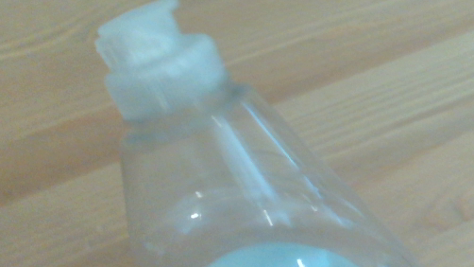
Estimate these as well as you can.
**Before I do anything, I need to know how wide the white cap is.
Options: 1.8 cm | 6.9 cm | 2.8 cm | 4.4 cm**
6.9 cm

**In this picture, how far from the camera is the white cap?
Options: 6.4 cm | 11.2 cm | 34.1 cm | 19.5 cm**
34.1 cm

